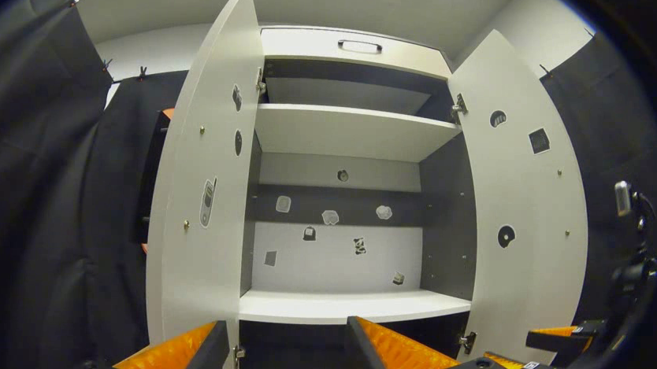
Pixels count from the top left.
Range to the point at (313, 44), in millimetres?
About 550 mm from the camera.
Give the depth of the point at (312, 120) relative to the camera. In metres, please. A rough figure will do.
It's about 0.55 m away.
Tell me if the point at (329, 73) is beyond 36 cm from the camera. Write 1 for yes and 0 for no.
1
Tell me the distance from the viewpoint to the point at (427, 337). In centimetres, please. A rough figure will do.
52 cm, roughly.
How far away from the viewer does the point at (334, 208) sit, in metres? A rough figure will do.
That's 0.69 m.
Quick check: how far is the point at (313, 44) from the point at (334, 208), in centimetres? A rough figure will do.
~50 cm
